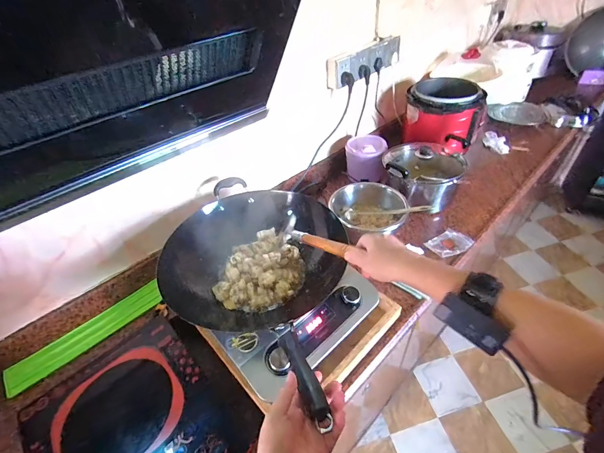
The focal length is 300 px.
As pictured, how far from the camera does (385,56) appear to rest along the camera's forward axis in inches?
43.62

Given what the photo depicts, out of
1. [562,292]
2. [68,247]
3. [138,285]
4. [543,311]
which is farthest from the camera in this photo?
[562,292]

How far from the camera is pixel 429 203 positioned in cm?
103.8

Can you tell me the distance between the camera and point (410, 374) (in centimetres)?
138.3

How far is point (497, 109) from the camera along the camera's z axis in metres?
1.623

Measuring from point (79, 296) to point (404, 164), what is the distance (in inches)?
41.91

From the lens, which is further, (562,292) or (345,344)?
(562,292)

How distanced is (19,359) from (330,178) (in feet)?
3.360

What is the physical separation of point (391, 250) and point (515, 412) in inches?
52.95

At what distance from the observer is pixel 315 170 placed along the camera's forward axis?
3.816 ft

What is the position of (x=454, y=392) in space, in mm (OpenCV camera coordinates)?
(673, 730, 1338)

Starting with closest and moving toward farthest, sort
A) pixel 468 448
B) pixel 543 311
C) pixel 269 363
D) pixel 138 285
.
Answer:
1. pixel 543 311
2. pixel 269 363
3. pixel 138 285
4. pixel 468 448

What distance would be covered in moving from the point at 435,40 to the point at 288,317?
4.769 ft

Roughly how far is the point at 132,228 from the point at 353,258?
2.018 ft

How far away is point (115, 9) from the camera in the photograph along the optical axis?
0.693 metres

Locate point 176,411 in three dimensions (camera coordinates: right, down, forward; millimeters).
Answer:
(-253, 374, 611)

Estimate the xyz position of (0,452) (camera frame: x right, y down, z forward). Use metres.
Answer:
(-0.599, 0.449, 0.602)

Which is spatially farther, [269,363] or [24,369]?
[24,369]

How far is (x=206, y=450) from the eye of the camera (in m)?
0.551

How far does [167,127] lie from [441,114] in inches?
37.84

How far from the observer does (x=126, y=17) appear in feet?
2.336

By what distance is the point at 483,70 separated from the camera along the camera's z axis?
4.654ft

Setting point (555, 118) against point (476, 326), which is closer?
point (476, 326)
